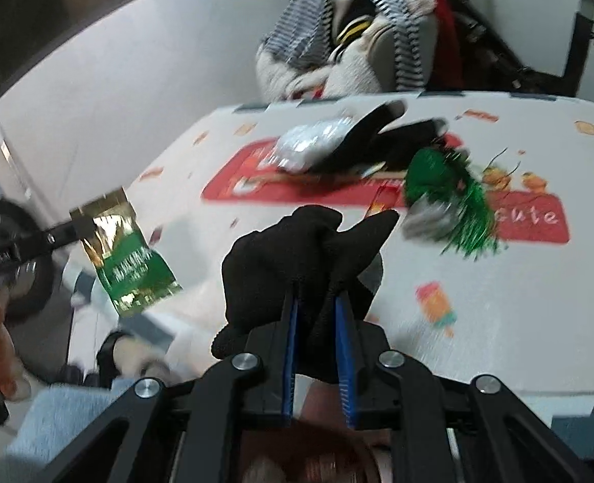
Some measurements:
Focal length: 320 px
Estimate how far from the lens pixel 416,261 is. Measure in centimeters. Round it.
That's 27 cm.
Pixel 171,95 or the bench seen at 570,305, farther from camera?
Pixel 171,95 lies farther out.
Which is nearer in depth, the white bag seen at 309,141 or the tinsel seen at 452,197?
The tinsel is closer to the camera.
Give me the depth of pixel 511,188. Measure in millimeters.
Around 284 mm.
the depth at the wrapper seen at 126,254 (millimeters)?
Estimated at 211 mm.
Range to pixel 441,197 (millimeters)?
Its depth is about 263 mm.
